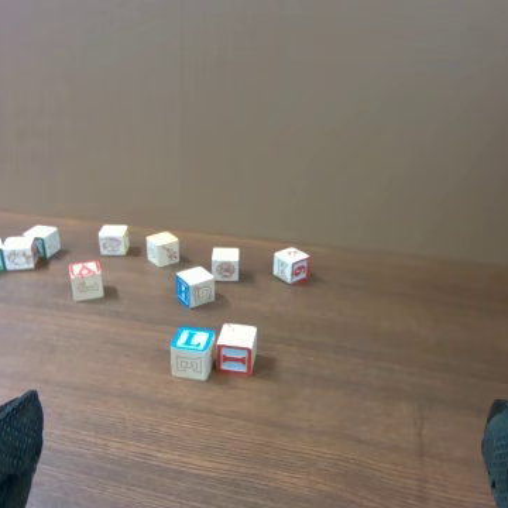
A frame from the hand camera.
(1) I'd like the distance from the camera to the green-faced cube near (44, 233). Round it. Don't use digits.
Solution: twenty-two inches
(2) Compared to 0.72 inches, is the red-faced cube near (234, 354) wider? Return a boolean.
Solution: true
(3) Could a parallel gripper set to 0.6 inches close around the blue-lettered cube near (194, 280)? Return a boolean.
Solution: false
